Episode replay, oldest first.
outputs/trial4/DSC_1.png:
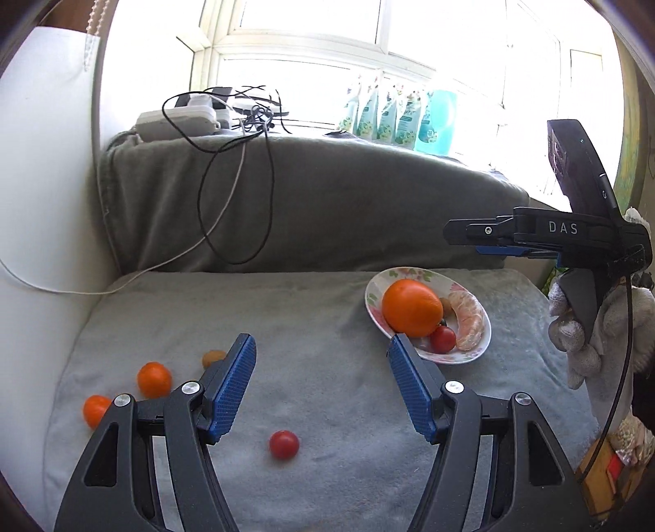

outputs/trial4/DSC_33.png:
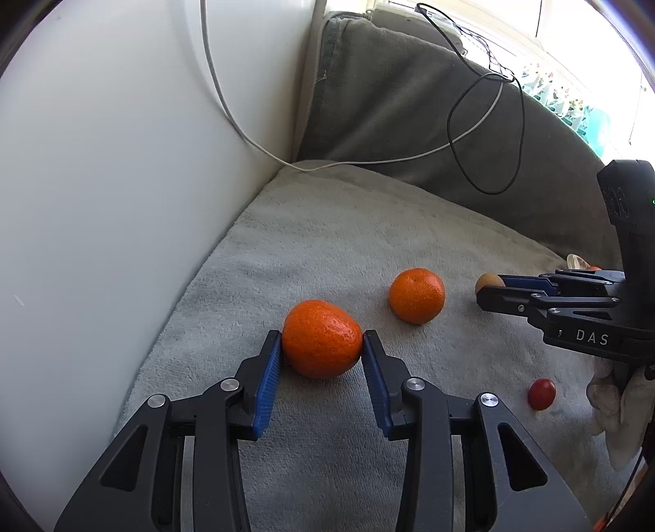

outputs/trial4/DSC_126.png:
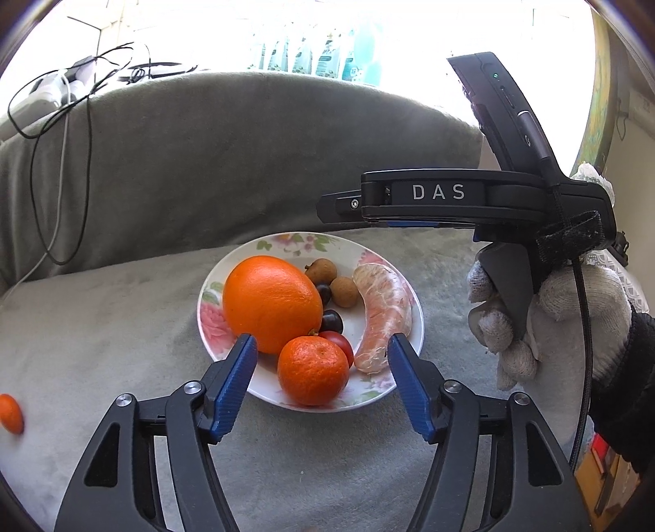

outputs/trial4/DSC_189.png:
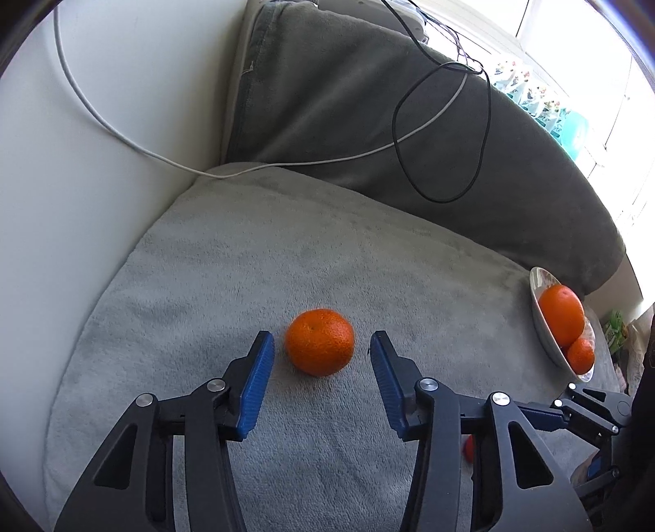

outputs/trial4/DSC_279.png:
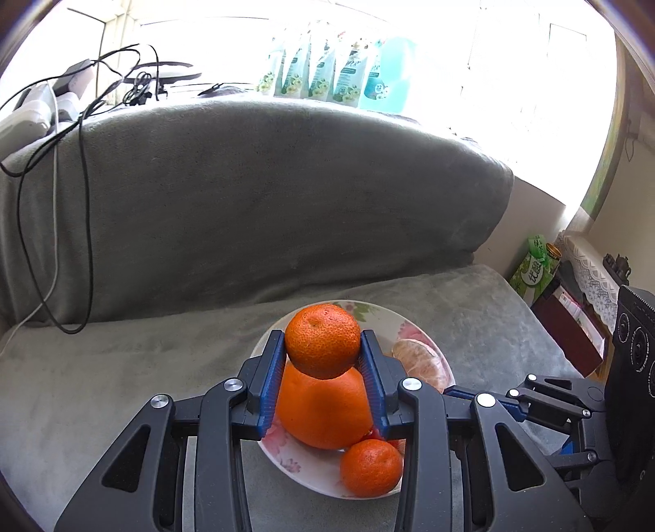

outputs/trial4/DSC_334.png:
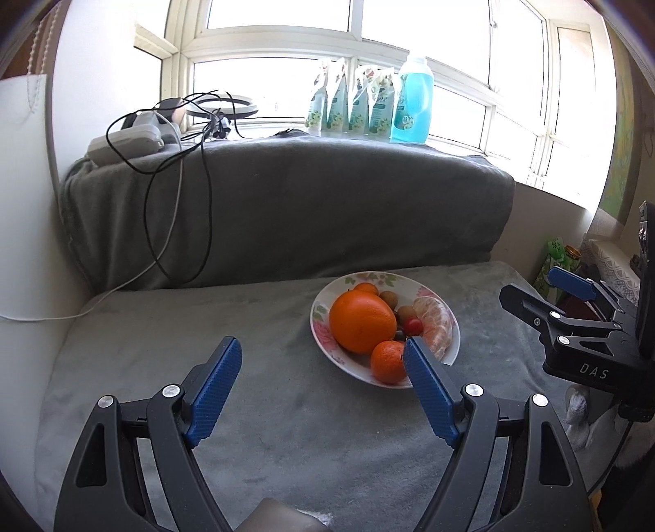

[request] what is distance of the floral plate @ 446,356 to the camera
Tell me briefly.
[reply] The floral plate @ 446,356 sits about 24.1 cm away.
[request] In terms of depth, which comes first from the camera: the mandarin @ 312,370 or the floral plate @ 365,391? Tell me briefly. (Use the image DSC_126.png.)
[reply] Looks like the mandarin.
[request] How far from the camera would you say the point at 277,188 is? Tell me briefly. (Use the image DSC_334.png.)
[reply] 31.1 cm or so.
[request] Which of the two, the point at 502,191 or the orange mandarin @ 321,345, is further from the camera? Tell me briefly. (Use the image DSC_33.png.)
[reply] The point at 502,191 is further away.
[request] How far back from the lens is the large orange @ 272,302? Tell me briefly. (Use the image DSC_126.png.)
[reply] It's roughly 14.6 cm from the lens.
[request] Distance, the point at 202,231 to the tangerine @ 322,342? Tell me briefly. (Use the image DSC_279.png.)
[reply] My estimate is 16.1 cm.
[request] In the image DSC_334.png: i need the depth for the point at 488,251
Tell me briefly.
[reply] Estimated at 48.2 cm.
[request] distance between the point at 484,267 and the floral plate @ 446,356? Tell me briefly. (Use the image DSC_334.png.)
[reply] approx 29.3 cm
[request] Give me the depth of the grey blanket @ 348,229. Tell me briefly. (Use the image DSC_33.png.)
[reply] The depth is 21.0 cm.
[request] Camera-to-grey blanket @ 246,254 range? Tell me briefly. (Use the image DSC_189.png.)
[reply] The depth is 17.3 cm.
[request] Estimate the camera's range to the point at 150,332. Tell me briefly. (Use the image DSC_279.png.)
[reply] It's about 20.1 cm away.
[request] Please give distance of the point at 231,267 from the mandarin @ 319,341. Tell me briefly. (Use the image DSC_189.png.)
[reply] Just about 8.2 cm.
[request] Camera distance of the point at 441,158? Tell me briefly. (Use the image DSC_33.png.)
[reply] Estimated at 27.8 cm.
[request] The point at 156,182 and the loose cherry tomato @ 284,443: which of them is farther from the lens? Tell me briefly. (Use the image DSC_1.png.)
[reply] I'd go with the point at 156,182.
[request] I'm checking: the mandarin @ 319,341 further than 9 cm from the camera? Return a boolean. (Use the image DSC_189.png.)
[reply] true
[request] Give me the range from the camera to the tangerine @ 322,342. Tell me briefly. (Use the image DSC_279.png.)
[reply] Around 10.5 cm.
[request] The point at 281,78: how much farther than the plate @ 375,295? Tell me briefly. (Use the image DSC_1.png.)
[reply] 50.3 cm.
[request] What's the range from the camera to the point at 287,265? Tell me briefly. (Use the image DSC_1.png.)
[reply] It's roughly 39.6 cm from the lens.
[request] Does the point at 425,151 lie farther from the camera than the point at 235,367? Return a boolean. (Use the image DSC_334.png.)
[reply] true
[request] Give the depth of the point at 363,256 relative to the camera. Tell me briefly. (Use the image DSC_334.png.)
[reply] It's roughly 41.3 cm from the lens.
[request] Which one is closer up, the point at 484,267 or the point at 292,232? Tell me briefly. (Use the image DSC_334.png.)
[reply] The point at 292,232, it seems.
